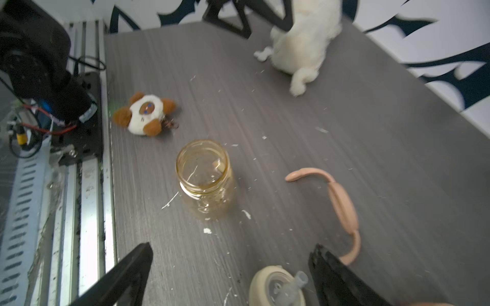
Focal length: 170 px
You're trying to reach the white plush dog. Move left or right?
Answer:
right
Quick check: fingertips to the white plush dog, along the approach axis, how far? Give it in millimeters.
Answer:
313
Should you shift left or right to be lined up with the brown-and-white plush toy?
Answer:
left
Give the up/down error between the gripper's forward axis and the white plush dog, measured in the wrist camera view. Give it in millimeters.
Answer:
up: 104
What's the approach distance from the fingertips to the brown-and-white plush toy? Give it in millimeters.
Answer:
211
